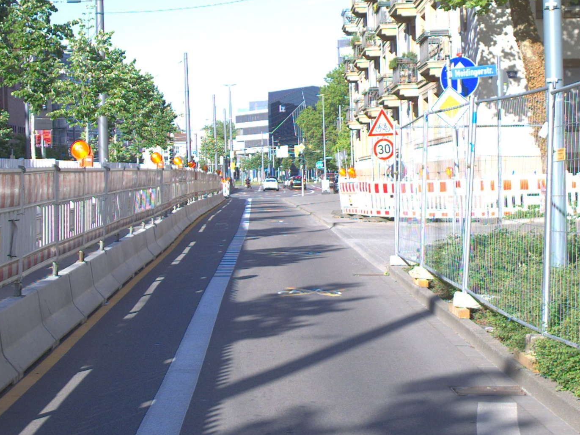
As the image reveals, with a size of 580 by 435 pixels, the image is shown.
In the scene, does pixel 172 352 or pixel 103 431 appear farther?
pixel 172 352

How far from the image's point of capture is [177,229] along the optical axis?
2949 cm

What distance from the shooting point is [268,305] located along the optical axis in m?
16.7

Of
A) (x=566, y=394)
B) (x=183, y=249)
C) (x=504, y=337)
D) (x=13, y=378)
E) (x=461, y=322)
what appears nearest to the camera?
(x=566, y=394)

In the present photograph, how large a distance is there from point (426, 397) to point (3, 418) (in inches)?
116

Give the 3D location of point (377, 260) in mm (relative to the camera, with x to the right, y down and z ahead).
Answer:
(1466, 721, 24338)

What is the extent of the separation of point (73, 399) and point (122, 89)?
3363cm

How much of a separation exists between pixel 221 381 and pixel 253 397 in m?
0.75

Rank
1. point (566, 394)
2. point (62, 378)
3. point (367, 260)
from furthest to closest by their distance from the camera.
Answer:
1. point (367, 260)
2. point (62, 378)
3. point (566, 394)

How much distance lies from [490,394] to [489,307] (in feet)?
12.2

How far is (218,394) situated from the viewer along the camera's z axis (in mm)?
10179

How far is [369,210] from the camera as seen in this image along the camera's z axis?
133 feet

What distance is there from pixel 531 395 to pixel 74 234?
582cm

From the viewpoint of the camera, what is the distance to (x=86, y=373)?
1110cm

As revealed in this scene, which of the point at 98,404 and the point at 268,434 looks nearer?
the point at 268,434

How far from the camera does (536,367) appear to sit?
34.6ft

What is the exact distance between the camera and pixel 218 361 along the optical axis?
1190cm

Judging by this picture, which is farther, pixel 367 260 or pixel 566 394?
pixel 367 260

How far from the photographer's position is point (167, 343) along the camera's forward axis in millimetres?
13106

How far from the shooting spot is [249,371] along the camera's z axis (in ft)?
37.1

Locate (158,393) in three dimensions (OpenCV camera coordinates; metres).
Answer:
(-0.93, 1.24, 10.26)

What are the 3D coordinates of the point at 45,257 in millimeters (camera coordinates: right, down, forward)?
(-2142, 347, 12670)

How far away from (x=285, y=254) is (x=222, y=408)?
16.7 m
